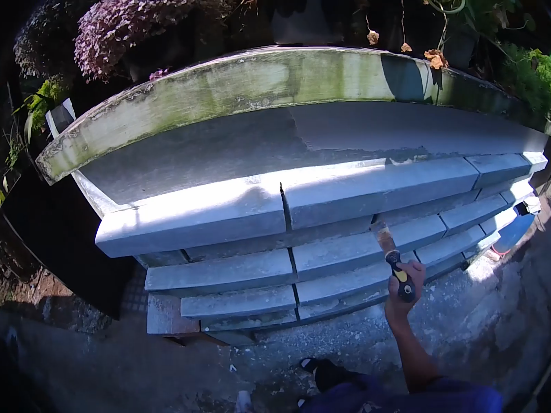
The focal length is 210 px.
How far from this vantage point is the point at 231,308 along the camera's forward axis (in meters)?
0.80

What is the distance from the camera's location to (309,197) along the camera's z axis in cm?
42.5

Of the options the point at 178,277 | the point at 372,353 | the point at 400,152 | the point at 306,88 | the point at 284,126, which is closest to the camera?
the point at 306,88

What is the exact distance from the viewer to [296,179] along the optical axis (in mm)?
469

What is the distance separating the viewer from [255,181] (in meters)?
0.47

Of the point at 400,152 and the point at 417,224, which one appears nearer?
the point at 400,152

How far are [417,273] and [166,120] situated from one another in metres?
0.48

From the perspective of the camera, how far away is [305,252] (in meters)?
0.66

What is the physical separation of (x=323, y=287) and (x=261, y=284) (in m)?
0.34

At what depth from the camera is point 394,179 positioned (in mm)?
431

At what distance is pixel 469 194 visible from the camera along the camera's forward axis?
64.0 cm

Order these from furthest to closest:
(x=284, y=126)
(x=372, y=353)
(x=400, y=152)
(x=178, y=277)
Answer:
(x=372, y=353) > (x=178, y=277) > (x=400, y=152) > (x=284, y=126)

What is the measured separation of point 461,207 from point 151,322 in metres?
1.90

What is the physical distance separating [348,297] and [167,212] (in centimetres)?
101.3

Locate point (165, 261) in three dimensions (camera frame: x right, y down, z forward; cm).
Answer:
(-38.0, 18.6, 64.0)

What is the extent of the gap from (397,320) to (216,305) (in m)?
0.73

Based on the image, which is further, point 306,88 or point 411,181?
point 411,181

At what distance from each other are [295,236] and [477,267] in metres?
2.32

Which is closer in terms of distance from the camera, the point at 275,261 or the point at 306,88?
the point at 306,88

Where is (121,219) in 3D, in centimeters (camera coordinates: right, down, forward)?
(-40.3, 3.3, 44.3)

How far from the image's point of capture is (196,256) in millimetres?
647

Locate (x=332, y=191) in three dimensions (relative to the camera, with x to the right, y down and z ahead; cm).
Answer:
(11.8, -3.2, 43.0)

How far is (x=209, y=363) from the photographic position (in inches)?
48.98
